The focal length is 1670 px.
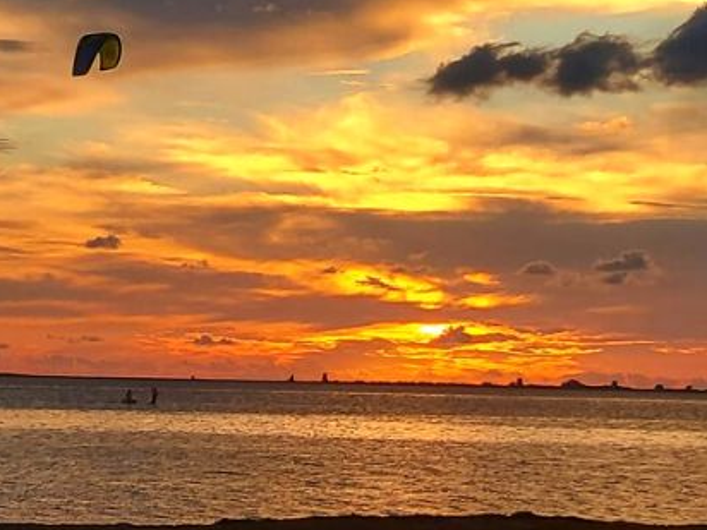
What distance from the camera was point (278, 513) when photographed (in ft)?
179

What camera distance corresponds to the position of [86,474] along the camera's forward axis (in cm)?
7358

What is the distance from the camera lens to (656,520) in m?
53.4

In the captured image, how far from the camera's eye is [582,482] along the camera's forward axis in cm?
7691

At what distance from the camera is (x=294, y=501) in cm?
6061

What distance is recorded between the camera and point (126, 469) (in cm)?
7840

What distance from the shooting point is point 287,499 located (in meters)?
61.4

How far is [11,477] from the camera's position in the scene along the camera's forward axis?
7082 cm

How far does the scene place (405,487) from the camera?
73.2 metres

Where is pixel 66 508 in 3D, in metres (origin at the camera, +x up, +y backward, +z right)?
(-7.96, -54.83, -9.42)
